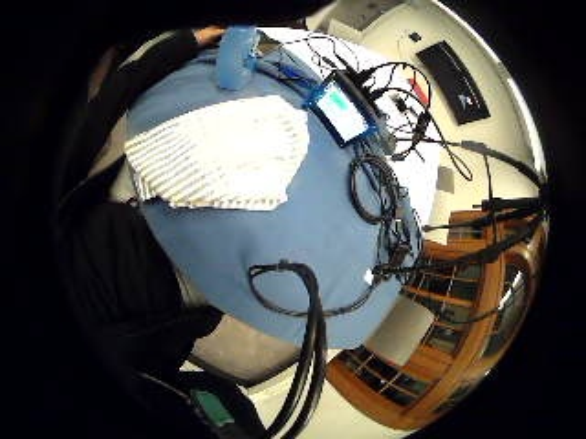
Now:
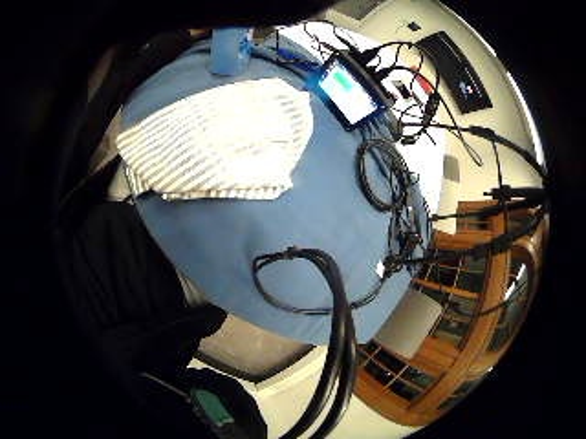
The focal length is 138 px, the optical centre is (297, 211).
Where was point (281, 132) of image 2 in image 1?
[279, 150]
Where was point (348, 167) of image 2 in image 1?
[340, 182]
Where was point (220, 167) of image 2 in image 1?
[223, 181]
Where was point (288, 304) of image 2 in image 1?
[282, 307]
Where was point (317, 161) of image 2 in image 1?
[311, 177]
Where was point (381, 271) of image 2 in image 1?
[370, 280]
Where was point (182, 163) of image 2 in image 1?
[188, 175]
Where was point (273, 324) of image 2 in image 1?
[266, 326]
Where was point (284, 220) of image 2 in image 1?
[279, 230]
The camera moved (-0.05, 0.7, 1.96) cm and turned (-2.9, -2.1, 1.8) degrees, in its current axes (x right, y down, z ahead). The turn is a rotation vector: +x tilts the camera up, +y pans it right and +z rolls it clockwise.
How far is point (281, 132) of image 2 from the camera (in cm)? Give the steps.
Same point in image 1: (279, 150)
Lens distortion: too large to triangulate
Depth ≈ 16.4 cm
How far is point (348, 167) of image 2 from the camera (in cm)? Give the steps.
Same point in image 1: (340, 182)
Lens distortion: small
With the camera's turn undone = (340, 182) rotated by (2.9, 2.1, -1.8) degrees = (345, 173)
Disparity in y = 173 − 167 = 6 px, too small to triangulate
Depth ≈ 23.7 cm
